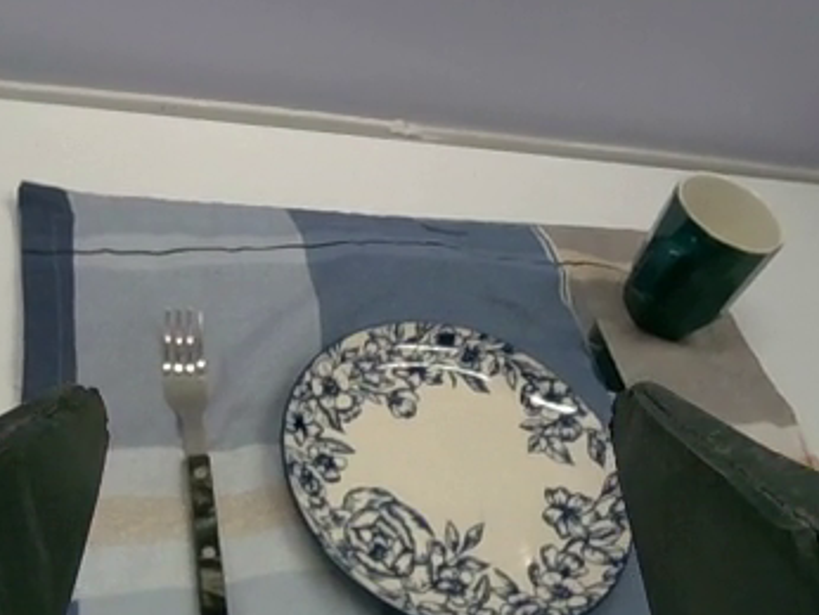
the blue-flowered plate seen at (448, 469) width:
214 millimeters
